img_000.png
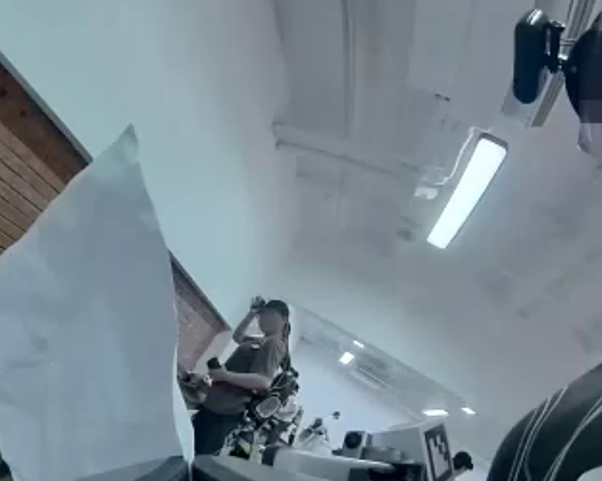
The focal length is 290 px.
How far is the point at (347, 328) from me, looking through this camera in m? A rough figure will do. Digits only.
3.5

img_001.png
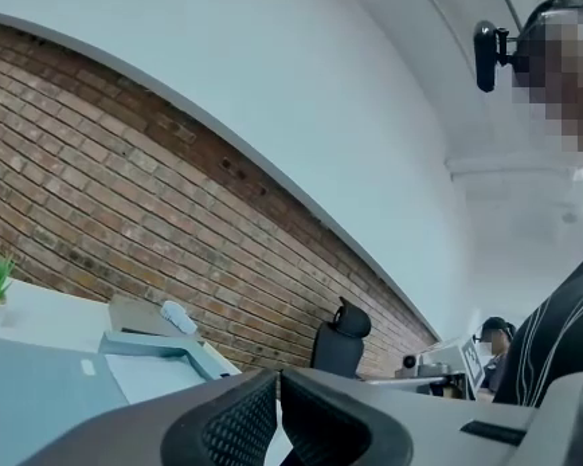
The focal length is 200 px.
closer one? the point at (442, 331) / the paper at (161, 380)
paper at (161, 380)

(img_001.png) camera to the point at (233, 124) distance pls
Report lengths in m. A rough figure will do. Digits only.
0.7

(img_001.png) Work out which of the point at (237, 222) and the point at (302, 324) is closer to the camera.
point at (237, 222)

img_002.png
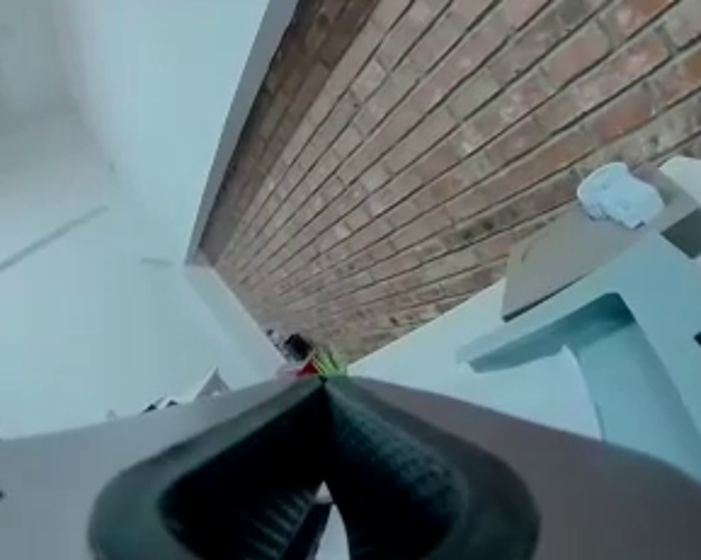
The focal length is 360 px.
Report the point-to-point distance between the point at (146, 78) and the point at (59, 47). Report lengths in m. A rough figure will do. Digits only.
1.5

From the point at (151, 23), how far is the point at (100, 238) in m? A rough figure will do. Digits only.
1.8

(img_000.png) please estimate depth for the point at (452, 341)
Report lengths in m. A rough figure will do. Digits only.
3.4

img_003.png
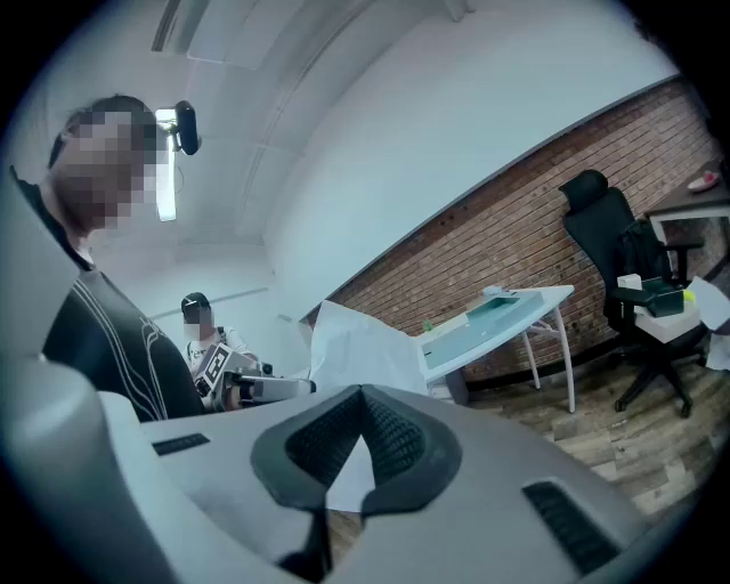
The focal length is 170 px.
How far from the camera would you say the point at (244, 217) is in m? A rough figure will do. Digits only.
2.1

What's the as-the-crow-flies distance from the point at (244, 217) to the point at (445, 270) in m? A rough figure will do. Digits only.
2.7

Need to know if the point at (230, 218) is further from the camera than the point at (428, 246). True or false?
True.

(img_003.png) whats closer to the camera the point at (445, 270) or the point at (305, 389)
point at (305, 389)

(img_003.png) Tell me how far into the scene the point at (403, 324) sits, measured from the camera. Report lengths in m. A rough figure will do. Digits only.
1.5

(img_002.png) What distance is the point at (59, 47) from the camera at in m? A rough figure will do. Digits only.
1.7

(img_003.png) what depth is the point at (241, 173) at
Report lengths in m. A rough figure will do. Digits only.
1.5

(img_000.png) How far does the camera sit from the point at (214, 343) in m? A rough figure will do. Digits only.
3.3

